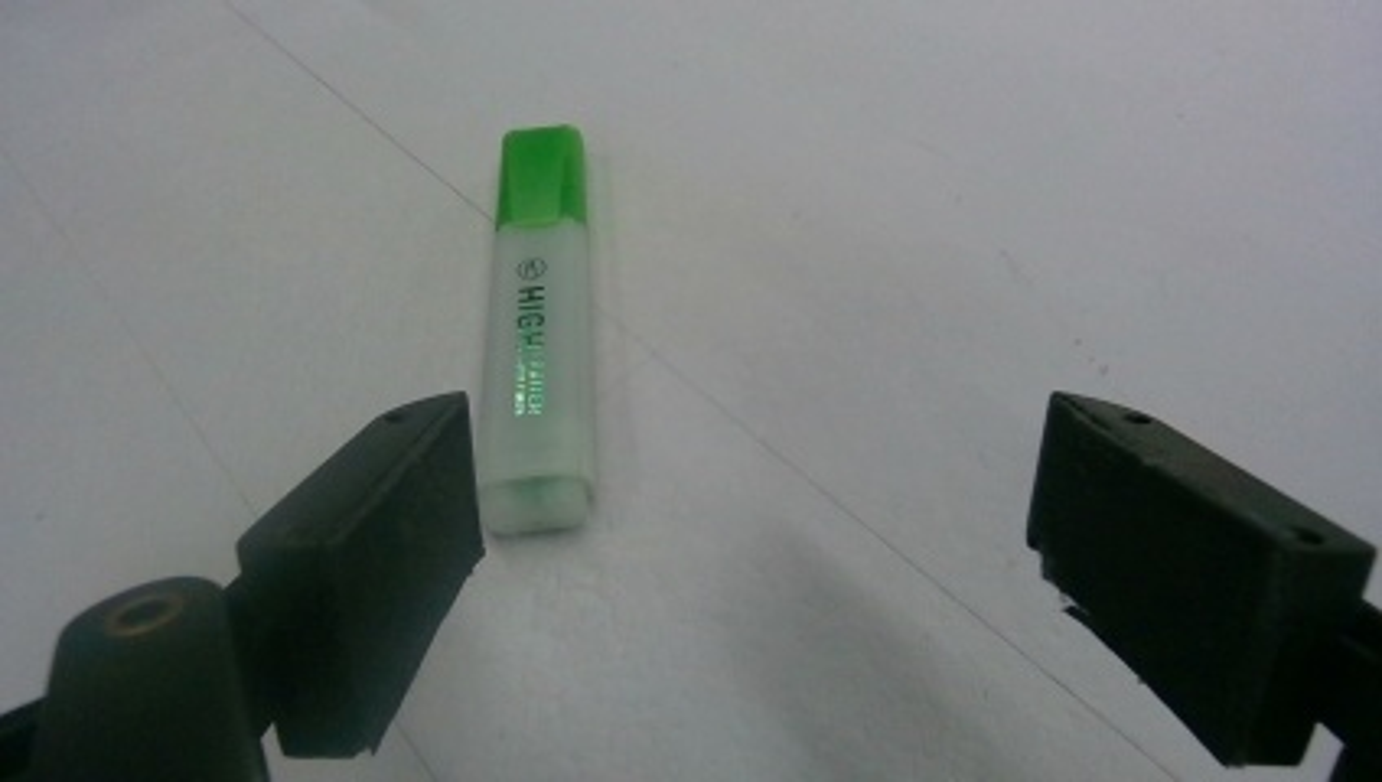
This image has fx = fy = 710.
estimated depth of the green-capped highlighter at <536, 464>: 0.147m
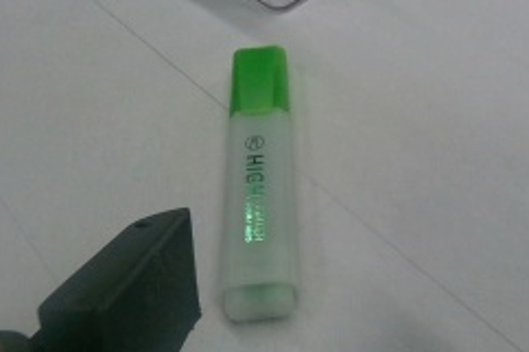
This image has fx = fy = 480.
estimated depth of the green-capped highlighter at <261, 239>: 0.155m
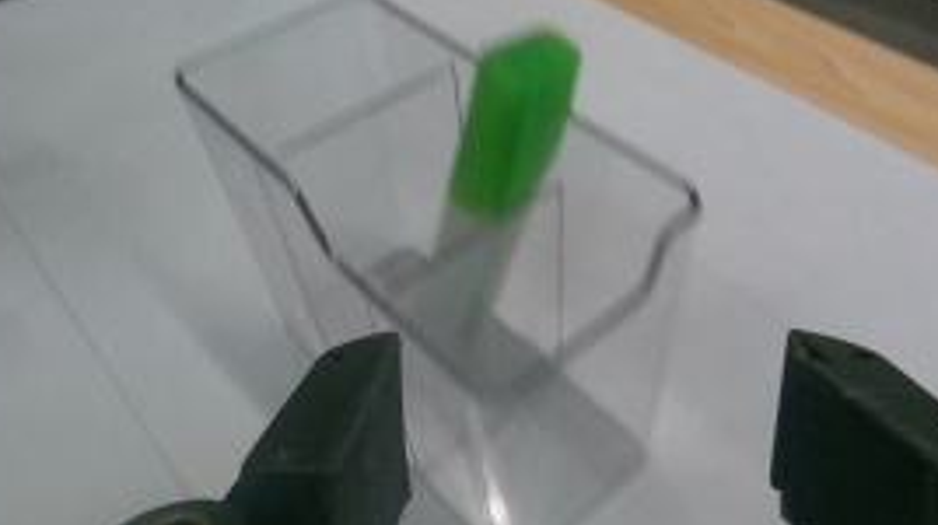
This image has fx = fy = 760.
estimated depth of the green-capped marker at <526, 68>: 0.157m
